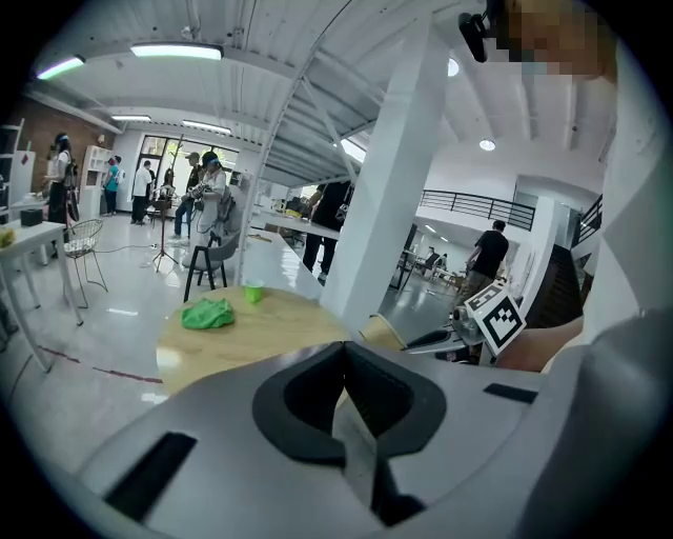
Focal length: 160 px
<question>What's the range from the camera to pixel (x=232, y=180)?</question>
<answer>It's 383.0cm away.</answer>
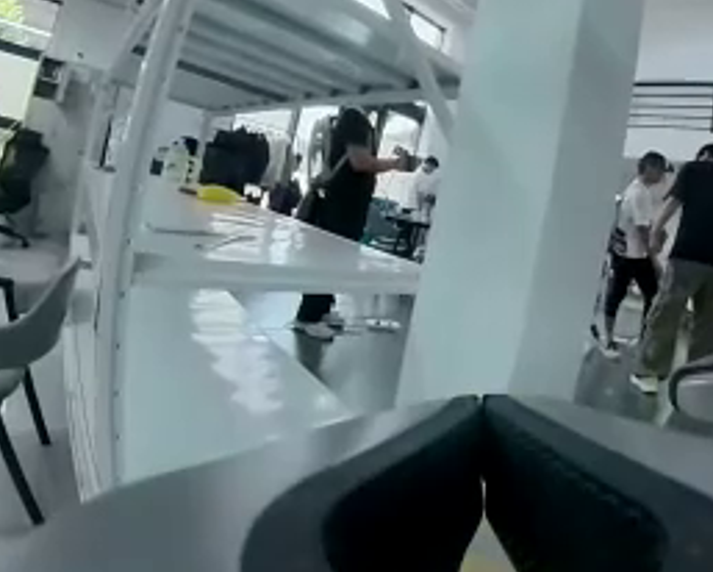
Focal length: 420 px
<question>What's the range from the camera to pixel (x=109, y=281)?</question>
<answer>It's 47.5cm away.</answer>
